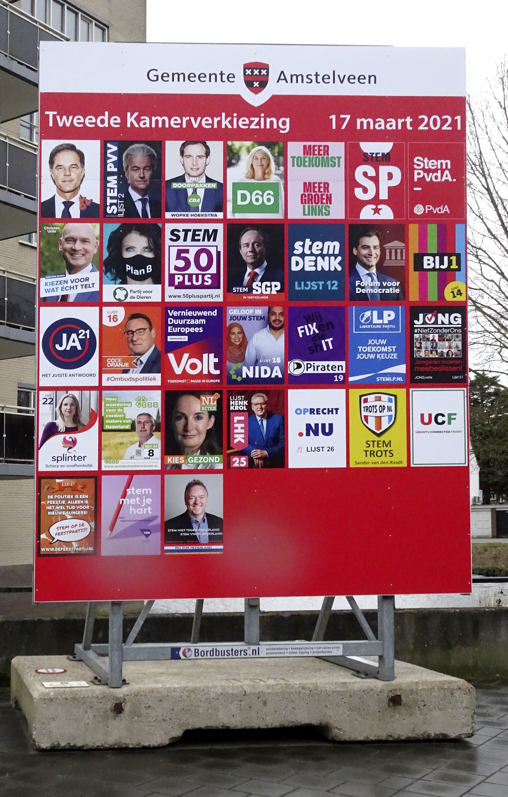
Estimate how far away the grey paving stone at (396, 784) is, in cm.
540.2
